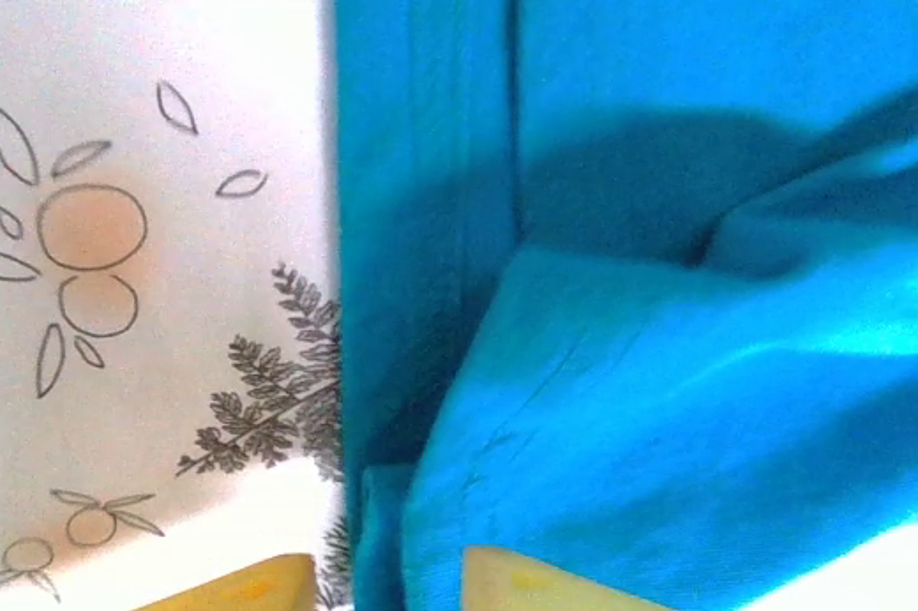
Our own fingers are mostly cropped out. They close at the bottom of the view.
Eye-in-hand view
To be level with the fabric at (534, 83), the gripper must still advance 4 centimeters.
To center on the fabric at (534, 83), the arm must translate right.
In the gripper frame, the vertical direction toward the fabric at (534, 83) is up.
